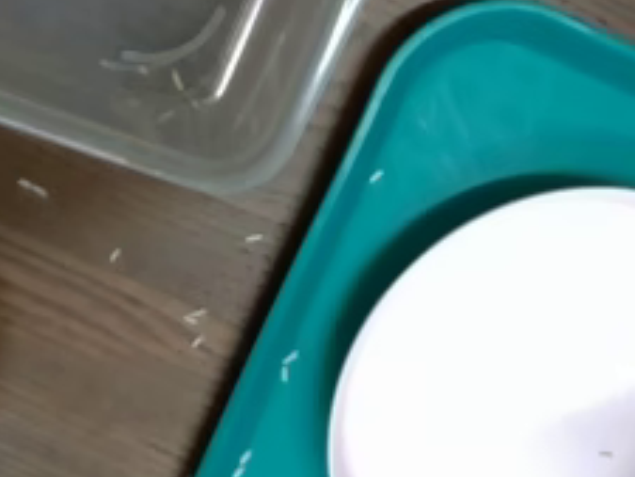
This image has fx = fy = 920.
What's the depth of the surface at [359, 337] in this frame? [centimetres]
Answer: Roughly 33.1 cm from the viewpoint.
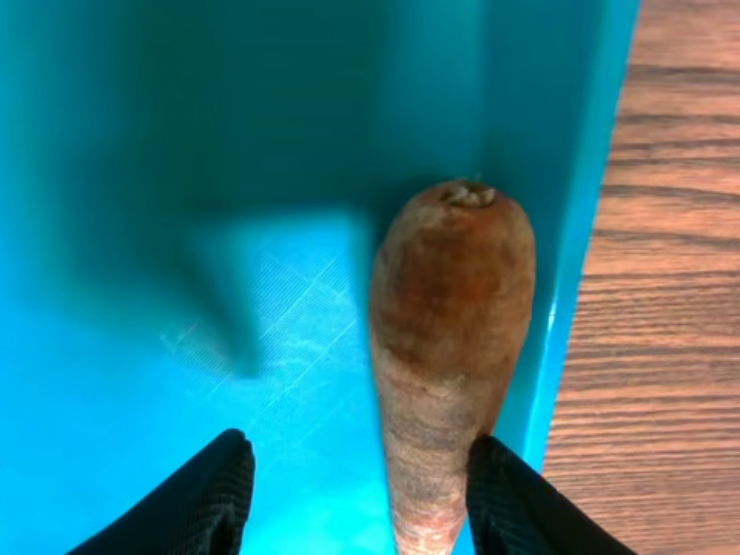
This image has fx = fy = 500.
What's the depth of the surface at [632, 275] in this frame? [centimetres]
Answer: Roughly 10.7 cm from the viewpoint.
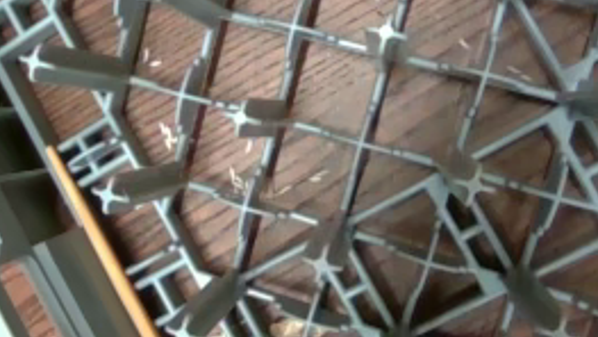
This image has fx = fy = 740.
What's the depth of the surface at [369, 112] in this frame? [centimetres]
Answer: Roughly 31.7 cm from the viewpoint.
